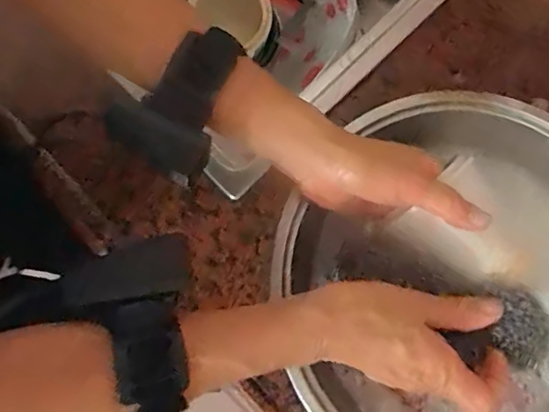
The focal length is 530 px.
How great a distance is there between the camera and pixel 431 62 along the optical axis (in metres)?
0.471

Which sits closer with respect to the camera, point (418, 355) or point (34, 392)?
point (34, 392)

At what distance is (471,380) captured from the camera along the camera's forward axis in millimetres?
333

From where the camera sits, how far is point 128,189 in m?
0.463

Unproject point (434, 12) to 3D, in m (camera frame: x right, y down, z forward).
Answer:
(0.149, -0.181, 0.475)

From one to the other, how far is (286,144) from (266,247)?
134 millimetres

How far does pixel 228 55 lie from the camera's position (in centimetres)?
34.0

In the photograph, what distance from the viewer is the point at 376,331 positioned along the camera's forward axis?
31.9 cm

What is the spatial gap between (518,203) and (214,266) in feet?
0.833

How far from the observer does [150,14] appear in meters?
0.332

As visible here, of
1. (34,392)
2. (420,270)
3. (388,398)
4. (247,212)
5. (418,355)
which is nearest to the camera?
(34,392)

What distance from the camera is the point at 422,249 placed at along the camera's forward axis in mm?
367

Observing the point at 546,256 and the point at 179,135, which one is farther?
the point at 546,256

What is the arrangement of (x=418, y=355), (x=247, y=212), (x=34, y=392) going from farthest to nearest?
(x=247, y=212) → (x=418, y=355) → (x=34, y=392)

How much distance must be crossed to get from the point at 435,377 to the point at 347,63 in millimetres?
281

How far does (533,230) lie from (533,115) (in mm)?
94

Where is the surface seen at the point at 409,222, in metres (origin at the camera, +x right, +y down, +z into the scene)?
(0.094, 0.010, 0.367)

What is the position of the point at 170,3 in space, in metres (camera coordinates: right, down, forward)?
(-0.066, -0.129, 0.334)

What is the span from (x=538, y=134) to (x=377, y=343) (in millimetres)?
210

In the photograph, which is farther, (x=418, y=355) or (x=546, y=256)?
(x=546, y=256)

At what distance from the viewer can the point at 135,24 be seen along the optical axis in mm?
333

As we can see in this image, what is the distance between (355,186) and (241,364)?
12.9cm

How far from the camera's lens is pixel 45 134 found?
0.458 metres
